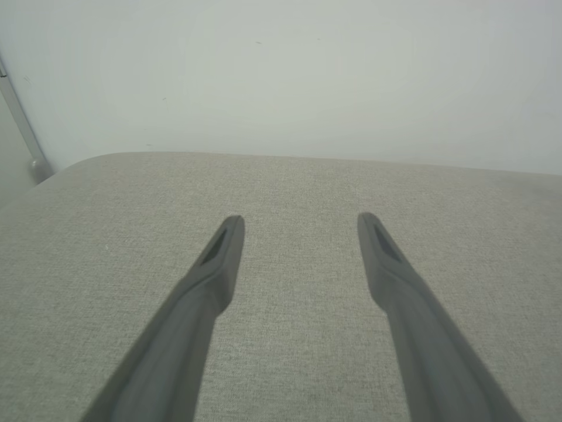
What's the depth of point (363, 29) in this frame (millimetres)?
around 532 mm
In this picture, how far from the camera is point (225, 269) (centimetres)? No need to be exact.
around 9 cm
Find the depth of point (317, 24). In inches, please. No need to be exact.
around 21 in
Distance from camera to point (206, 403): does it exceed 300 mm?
no
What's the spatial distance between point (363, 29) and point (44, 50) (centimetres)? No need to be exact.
around 68 cm
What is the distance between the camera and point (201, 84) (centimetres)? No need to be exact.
around 64 cm
